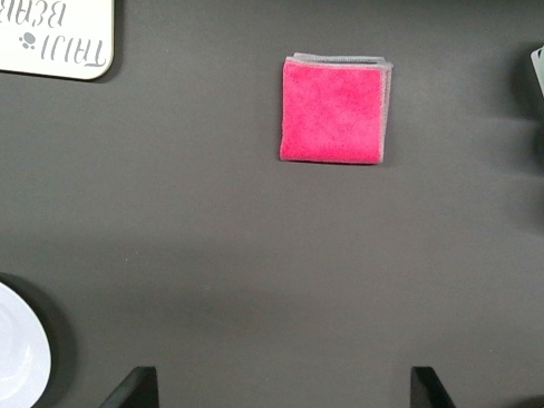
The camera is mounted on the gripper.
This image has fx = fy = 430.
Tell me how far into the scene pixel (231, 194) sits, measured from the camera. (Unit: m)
About 0.546m.

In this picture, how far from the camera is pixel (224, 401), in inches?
About 23.1in.

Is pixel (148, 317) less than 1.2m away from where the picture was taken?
Yep.

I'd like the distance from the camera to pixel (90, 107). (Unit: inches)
About 21.8in.

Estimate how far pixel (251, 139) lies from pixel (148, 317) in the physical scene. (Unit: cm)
About 27.4cm.

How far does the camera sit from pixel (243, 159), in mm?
About 538mm.

